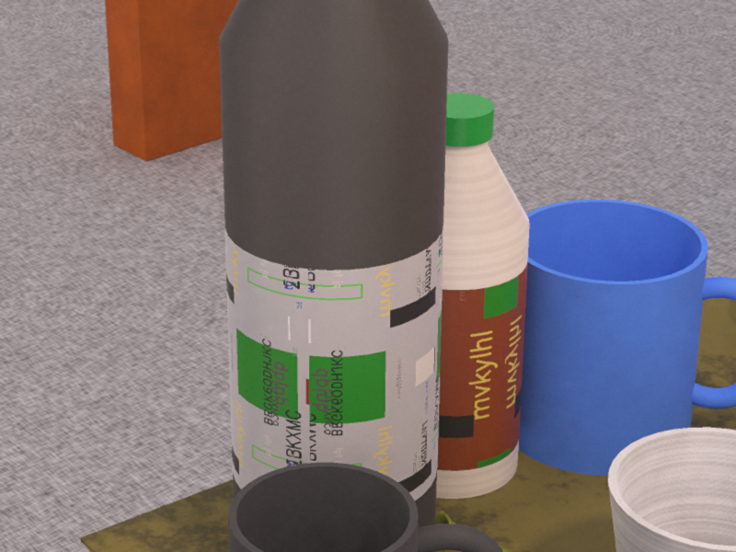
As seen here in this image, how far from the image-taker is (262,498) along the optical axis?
0.716m

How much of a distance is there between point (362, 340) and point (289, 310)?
0.101 feet

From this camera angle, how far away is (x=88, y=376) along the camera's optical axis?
8.717ft

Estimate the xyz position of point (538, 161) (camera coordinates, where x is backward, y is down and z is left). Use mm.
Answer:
(-3375, -210, -313)

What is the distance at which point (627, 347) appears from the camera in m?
0.830

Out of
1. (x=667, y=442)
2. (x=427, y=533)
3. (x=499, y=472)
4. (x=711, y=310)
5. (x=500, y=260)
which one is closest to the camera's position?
(x=427, y=533)

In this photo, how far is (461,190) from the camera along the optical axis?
30.98 inches

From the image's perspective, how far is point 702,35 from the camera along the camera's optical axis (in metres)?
4.006

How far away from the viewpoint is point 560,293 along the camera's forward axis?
2.710ft

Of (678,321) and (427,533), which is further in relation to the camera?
(678,321)

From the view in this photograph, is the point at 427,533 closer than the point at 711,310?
Yes

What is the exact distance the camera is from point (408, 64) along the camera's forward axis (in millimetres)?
677

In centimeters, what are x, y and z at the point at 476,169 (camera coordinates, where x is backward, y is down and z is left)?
(-78.9, -4.5, -4.6)

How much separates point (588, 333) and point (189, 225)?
7.634 feet

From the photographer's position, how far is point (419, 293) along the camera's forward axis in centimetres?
72.5

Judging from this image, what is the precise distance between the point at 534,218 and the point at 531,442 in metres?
0.107

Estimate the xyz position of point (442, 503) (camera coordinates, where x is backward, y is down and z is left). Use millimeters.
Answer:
(-838, 104, -34)

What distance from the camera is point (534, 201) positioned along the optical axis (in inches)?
126.67

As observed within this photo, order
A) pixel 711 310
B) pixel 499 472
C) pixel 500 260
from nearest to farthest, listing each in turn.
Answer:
1. pixel 500 260
2. pixel 499 472
3. pixel 711 310

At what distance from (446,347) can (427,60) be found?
16.6 cm

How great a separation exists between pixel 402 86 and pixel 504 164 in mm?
2698

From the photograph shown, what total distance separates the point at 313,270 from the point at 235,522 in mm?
99

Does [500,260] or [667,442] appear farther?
[500,260]
